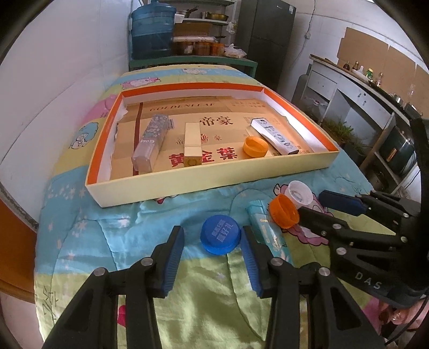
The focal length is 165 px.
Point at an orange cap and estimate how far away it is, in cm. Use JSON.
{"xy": [284, 212], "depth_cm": 12.5}
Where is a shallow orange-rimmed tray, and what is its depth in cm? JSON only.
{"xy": [214, 185], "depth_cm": 15.0}
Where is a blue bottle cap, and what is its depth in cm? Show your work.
Pixel: (220, 238)
Endpoints: (217, 255), (223, 214)
Apparent span = sqrt((223 - 217)^2 + (255 - 214)^2) = 41 px
Actual span ≈ 3.0 cm
Depth = focal length * actual span / apparent span = 165 * 3.0 / 41 = 12.1 cm
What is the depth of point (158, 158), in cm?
16.9
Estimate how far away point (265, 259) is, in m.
0.080
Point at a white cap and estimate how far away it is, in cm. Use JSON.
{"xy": [300, 192], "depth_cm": 15.9}
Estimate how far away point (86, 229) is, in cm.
11.0
